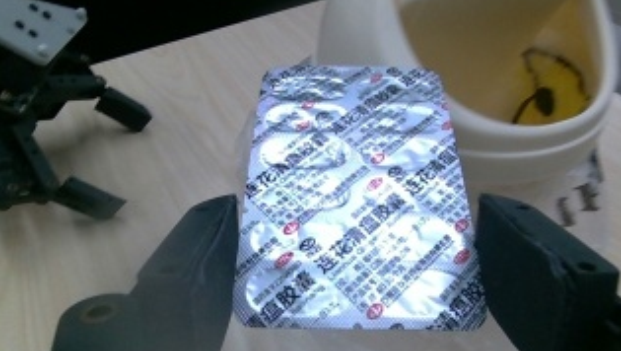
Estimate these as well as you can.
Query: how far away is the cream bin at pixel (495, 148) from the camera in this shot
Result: 15.6 centimetres
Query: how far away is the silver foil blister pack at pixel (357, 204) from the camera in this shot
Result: 10.0 centimetres
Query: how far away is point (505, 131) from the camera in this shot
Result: 15.3 centimetres
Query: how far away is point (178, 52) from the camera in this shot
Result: 46.7 centimetres
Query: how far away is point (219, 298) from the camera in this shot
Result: 8.1 centimetres
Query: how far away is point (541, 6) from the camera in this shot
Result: 19.6 centimetres
